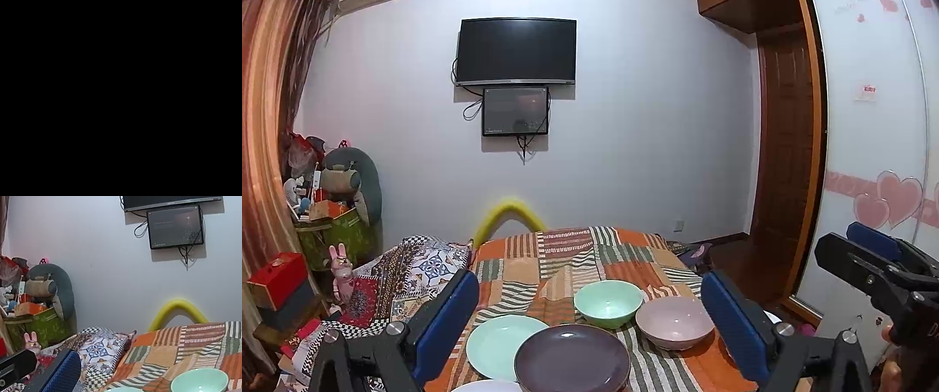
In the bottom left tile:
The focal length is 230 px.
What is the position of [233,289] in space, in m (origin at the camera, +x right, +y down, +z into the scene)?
(0.837, -0.032, 1.555)

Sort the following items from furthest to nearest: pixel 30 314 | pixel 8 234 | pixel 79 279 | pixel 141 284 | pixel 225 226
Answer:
pixel 8 234, pixel 79 279, pixel 141 284, pixel 30 314, pixel 225 226

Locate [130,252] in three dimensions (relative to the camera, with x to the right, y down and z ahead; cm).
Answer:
(6.8, -32.4, 178.2)

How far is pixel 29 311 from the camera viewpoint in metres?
1.63

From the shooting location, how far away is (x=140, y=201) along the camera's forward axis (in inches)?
63.13

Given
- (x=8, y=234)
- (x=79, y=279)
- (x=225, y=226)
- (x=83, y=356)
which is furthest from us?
(x=8, y=234)

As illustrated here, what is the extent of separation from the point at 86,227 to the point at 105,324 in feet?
2.80

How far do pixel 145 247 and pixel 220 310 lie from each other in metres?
0.76

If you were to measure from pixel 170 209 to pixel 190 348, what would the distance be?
3.480 feet

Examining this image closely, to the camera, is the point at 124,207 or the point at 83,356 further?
the point at 124,207

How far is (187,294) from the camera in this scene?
1686 millimetres

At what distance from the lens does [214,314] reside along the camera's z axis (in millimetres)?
1642

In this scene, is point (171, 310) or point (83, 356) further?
point (171, 310)

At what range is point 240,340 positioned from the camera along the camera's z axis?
79.3 cm

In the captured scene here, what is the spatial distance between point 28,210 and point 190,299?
1.78 metres

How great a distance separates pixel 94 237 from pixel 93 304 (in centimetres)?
56.8

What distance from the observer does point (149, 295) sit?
179.3cm

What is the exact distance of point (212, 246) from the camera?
5.074 ft

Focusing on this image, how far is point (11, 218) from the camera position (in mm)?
2168

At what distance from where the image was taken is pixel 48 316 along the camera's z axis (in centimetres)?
179.0

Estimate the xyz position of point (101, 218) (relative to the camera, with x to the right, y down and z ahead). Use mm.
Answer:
(-176, -618, 1811)

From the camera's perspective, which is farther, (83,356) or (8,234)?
(8,234)

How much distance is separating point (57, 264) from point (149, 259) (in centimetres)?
86.4
